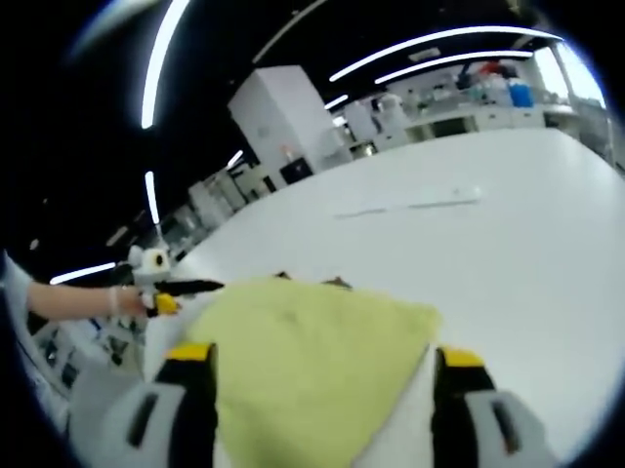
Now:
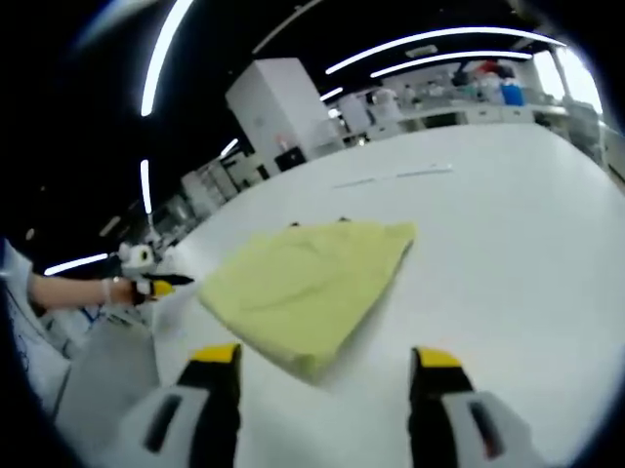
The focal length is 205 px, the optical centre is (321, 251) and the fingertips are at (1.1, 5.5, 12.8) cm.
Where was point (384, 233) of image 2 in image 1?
[396, 317]
